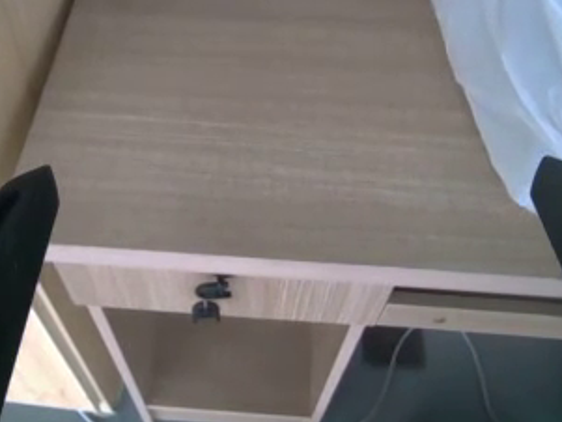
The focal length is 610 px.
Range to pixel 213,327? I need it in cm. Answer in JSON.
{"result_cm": 101}
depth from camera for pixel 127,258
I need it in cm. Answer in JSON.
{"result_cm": 44}
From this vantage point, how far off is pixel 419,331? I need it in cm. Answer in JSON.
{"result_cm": 115}
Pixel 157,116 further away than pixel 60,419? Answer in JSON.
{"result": false}
